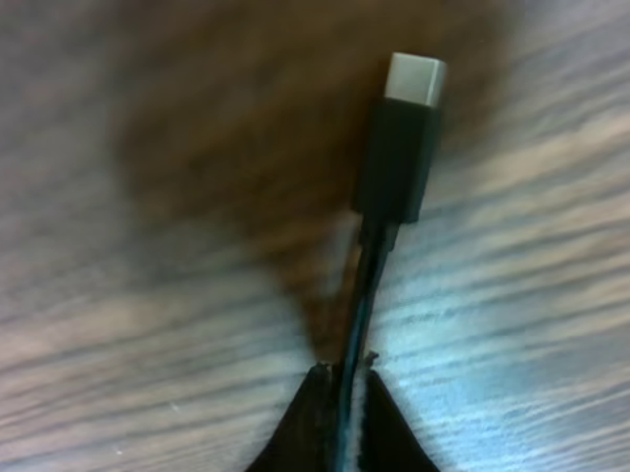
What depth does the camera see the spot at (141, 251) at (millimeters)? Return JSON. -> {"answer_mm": 92}
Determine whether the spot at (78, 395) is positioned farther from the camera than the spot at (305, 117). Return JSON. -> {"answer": true}
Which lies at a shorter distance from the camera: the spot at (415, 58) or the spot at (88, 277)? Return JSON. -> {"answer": "spot at (415, 58)"}
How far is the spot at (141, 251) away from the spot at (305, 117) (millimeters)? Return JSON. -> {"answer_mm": 45}
